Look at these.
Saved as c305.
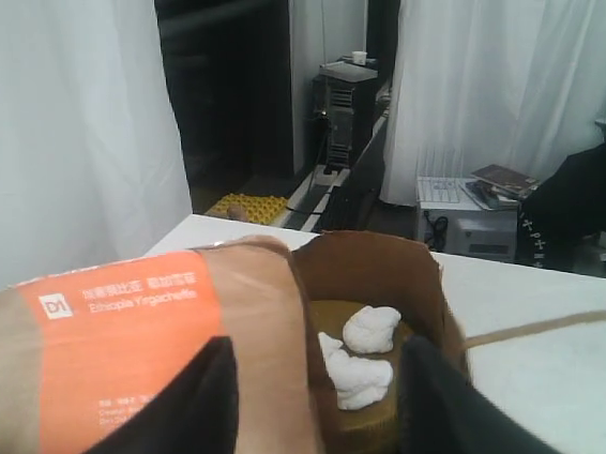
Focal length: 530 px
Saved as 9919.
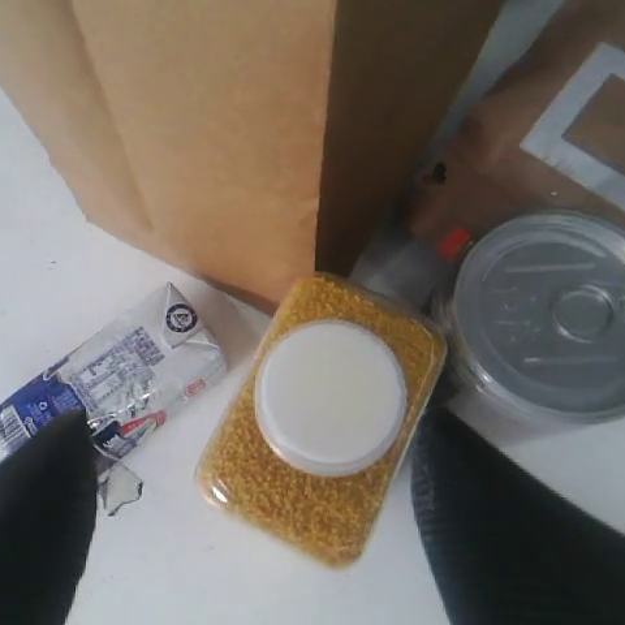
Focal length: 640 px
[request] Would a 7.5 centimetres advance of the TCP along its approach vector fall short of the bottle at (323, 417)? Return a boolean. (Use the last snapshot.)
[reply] False
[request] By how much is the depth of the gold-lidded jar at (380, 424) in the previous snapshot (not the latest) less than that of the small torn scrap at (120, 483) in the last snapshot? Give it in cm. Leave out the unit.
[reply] 10.8
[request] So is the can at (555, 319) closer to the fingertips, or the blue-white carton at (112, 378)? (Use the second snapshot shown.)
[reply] can
